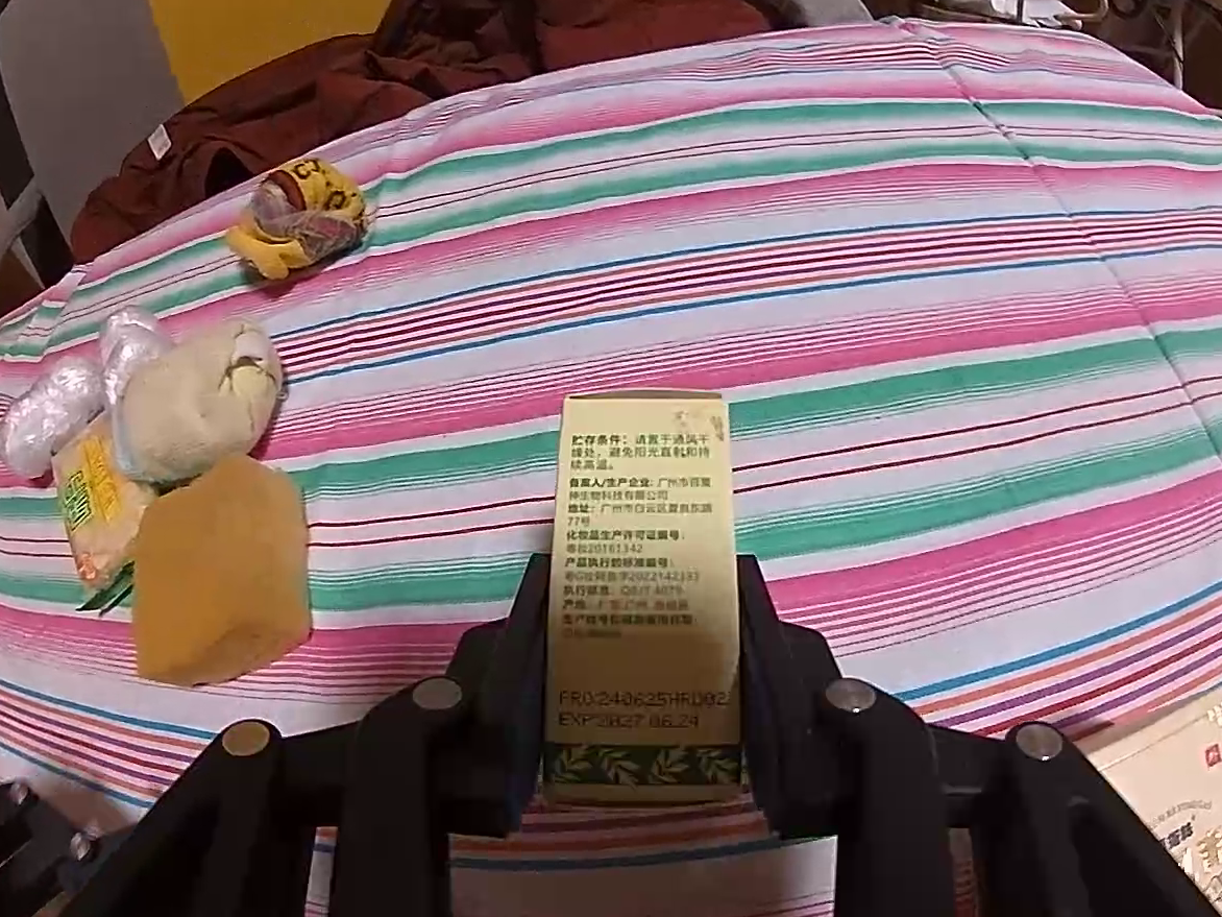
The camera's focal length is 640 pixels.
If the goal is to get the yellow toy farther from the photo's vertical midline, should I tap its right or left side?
right

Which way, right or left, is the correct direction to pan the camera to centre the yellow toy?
left

